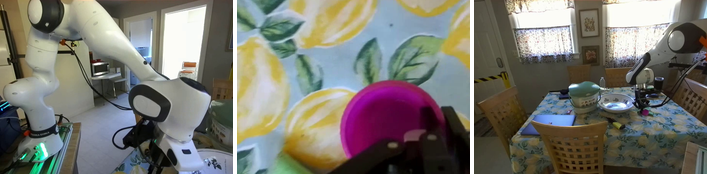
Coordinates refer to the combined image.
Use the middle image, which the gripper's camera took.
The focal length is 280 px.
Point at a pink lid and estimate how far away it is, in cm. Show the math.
Position in the image: (379, 116)
Edges: (340, 127), (434, 101)
Span in the image = √((434 - 340)² + (127 - 101)²) = 98 px
True span ≈ 5.8 cm
Distance = focal length · true span / span in the image = 280 · 5.8 / 98 = 16.6 cm
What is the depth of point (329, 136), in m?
0.239
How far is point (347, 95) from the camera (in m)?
0.236
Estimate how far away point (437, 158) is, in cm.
10.4
